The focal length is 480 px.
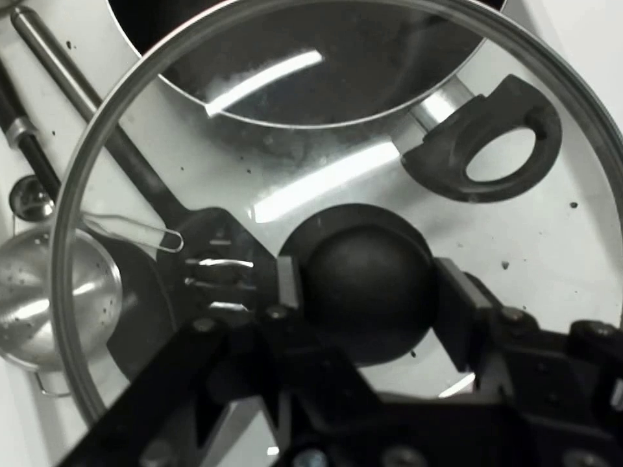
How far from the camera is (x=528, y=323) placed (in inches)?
5.02

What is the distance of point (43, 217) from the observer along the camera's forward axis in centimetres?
36.2

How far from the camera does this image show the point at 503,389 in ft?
0.344

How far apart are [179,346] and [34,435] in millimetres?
310

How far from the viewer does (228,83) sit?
200mm

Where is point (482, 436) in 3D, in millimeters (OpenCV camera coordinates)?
(31, 37, 90)

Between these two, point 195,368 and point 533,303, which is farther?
point 533,303

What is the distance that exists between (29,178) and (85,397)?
0.246m

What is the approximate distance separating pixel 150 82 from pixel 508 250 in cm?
29.1

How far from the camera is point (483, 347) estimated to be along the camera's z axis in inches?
5.18

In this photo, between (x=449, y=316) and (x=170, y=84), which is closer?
(x=449, y=316)

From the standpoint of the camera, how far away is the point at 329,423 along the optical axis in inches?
3.29

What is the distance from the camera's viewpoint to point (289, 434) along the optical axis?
102 mm

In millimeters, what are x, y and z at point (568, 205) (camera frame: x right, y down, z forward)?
(193, -21, 377)

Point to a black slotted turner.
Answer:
[220,260]

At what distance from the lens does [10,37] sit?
37.7cm

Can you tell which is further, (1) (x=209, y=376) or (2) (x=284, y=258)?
(2) (x=284, y=258)

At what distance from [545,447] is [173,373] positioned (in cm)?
6.9
